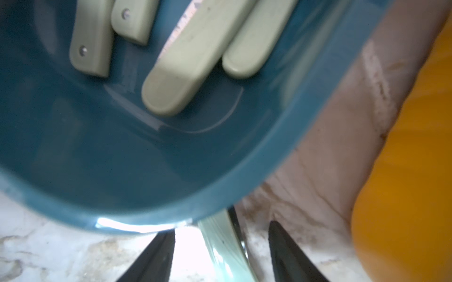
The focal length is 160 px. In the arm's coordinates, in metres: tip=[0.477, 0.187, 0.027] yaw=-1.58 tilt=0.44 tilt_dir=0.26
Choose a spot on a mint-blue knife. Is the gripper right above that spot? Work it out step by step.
Mint-blue knife: at (219, 246)
Going straight down, the gripper lands at: (223, 229)
Offset right in the picture ≈ -0.003 m
Offset up in the picture ≈ -0.011 m
Picture right, in the arm's axes = (cos(yaw), sin(yaw)) = (cos(-1.58), sin(-1.58)) = (-0.009, -1.000)
Picture up, in the arm's axes = (-sin(yaw), cos(yaw)) = (1.000, -0.009)
Move = offset right × picture right + offset up × picture up = -0.003 × (-0.009, -1.000) + (-0.011) × (1.000, -0.009) = (-0.011, 0.003) m
New position = tip + move = (0.477, 0.187) + (-0.011, 0.003) = (0.466, 0.190) m
Length of the move = √((-0.011)² + 0.003²) = 0.011 m
Lined up (within 0.02 m)? 0.011 < 0.02, so yes
